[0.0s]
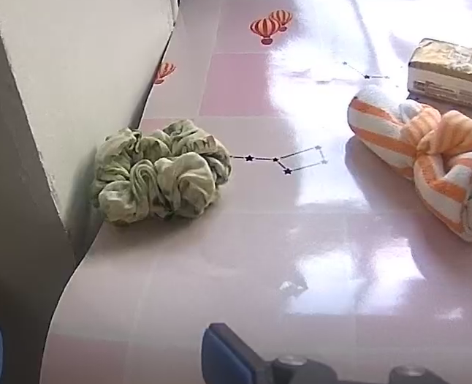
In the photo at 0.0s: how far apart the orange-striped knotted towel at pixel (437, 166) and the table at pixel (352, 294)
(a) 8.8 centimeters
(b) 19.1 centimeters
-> a
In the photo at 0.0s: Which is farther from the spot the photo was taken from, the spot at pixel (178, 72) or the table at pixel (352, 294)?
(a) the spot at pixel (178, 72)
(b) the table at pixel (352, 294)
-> a
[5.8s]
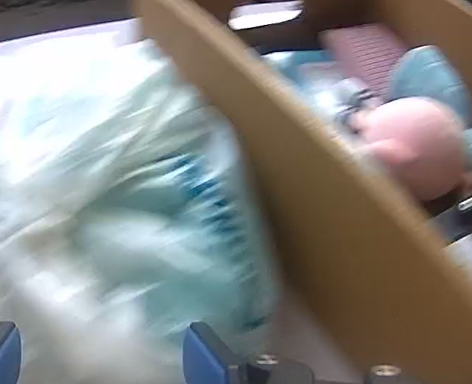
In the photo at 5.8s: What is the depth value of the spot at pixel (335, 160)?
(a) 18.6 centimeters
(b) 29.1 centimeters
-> b
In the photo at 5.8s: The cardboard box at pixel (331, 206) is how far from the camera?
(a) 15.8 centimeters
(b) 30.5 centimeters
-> b
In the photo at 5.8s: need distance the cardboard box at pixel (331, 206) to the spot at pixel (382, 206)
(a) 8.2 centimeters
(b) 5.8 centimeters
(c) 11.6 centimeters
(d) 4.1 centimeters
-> d
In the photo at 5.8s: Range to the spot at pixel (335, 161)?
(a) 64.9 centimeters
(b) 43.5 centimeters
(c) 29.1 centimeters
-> c
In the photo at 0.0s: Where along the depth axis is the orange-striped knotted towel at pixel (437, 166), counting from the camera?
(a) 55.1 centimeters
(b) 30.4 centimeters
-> b
